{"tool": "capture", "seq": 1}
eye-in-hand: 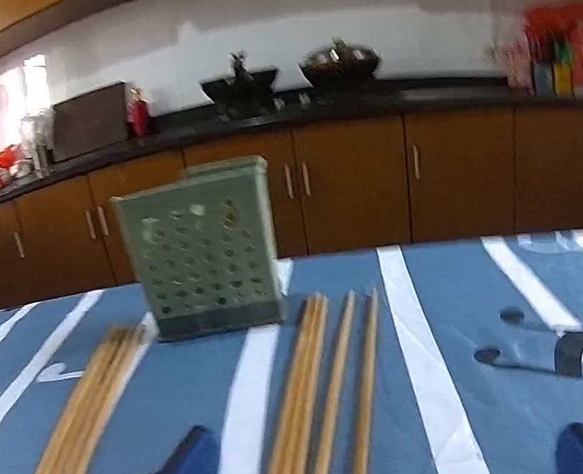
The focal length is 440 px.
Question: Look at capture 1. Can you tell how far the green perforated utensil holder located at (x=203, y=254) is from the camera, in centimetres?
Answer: 38.5

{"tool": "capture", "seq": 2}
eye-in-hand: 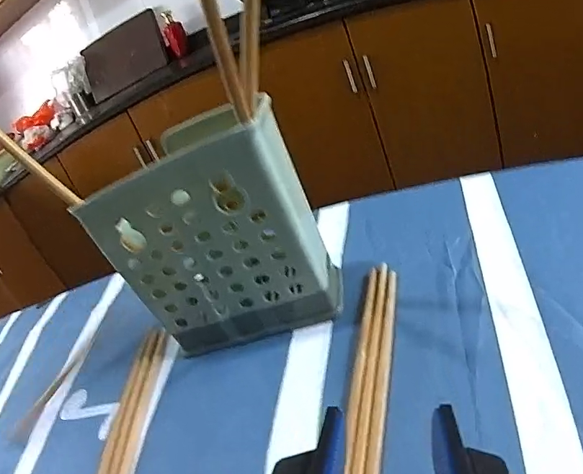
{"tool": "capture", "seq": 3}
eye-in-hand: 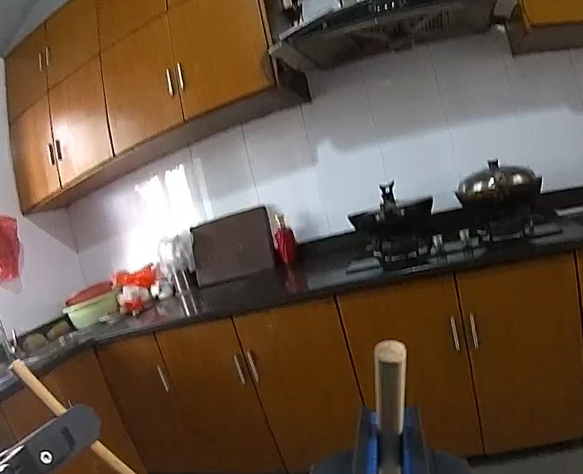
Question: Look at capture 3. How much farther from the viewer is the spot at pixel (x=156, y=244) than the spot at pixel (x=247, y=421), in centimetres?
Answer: 72.9

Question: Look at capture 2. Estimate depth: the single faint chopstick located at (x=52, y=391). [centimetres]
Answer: 37.6

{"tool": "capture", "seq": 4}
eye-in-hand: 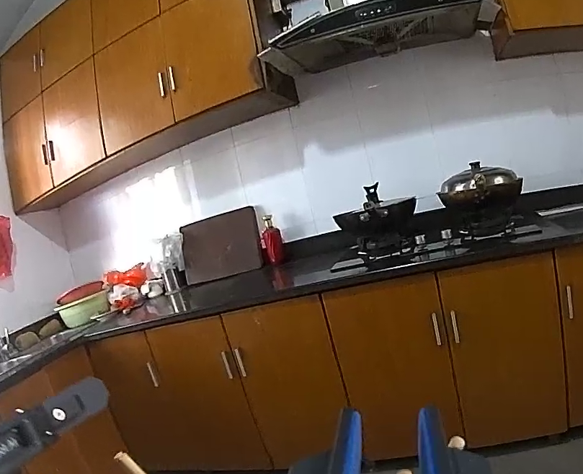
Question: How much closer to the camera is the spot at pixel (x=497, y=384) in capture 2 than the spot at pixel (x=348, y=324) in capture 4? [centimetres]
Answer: 121.8

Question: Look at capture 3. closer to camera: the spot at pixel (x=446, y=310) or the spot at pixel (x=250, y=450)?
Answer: spot at pixel (x=446, y=310)

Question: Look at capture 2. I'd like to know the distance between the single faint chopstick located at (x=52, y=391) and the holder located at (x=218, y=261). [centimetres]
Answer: 25.5

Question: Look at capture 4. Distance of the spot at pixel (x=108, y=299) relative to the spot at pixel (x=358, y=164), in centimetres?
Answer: 145.9

